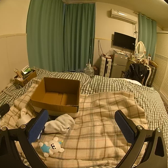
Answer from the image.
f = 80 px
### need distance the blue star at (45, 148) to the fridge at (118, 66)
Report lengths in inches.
86.8

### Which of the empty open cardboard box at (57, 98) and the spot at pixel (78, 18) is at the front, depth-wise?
empty open cardboard box at (57, 98)

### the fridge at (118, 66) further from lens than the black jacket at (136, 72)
yes

